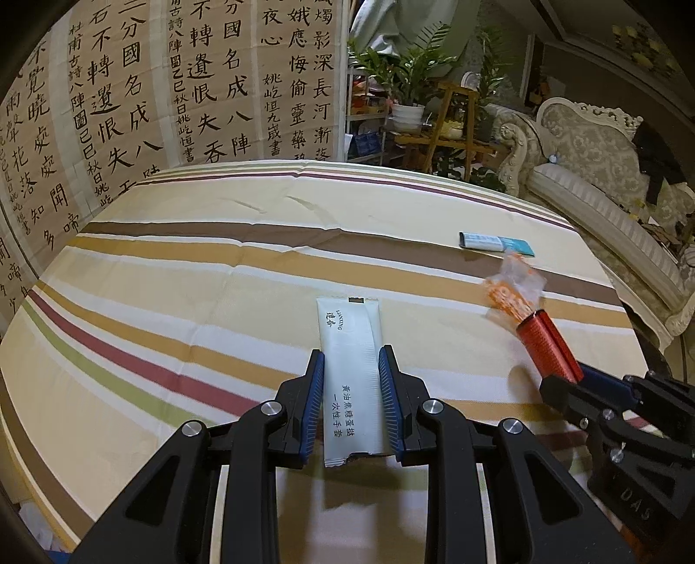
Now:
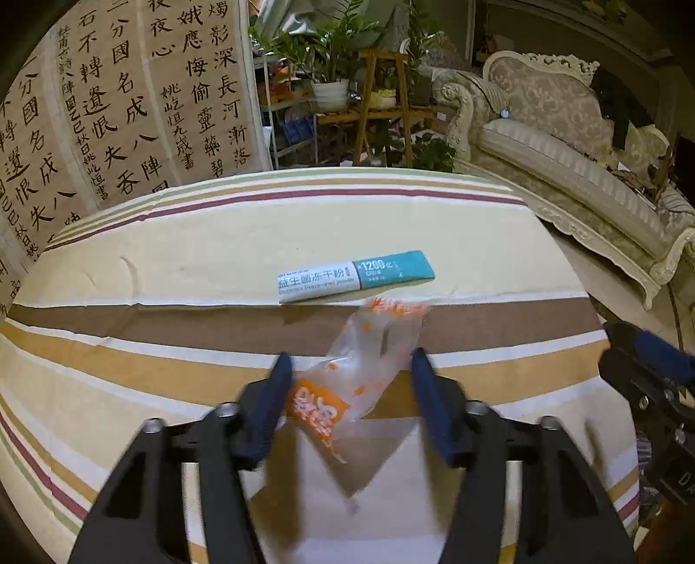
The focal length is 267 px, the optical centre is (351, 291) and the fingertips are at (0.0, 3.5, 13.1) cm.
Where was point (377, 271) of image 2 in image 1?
[510, 244]
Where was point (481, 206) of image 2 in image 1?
[554, 227]
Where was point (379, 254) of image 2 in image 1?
[507, 237]
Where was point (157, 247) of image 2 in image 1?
[329, 197]
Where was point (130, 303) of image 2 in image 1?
[325, 228]
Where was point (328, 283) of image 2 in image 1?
[489, 243]
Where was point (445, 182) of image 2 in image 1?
[528, 207]
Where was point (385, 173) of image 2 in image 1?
[488, 192]
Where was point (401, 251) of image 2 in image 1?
[517, 238]
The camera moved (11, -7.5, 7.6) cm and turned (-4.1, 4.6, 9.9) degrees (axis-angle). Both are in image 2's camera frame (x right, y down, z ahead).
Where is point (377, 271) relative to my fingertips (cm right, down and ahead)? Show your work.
Match in image 1: (510, 244)
Lens distortion: too large to triangulate
Depth ≈ 15.6 cm
Right of the camera = (x - centre x) * depth / focal length = (377 - 351) * 15.6 / 267 = 1.5 cm
Down from the camera = (y - centre y) * depth / focal length = (271 - 291) * 15.6 / 267 = -1.2 cm
From the fingertips = (right, down, depth) - fingertips = (1.5, -1.2, 15.6) - (0.0, 3.5, 13.1) = (1.5, -4.7, 2.5) cm
Between the fingers? no
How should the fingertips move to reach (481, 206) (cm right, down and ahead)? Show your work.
Match in image 1: (554, 227)
Lens distortion: too large to triangulate
Depth ≈ 21.8 cm
Right of the camera ≈ 12.1 cm
Down from the camera ≈ -7.9 cm
From the fingertips = (right, down, depth) - fingertips = (12.1, -7.9, 21.8) - (0.0, 3.5, 13.1) = (12.1, -11.4, 8.7) cm
Between the fingers? no
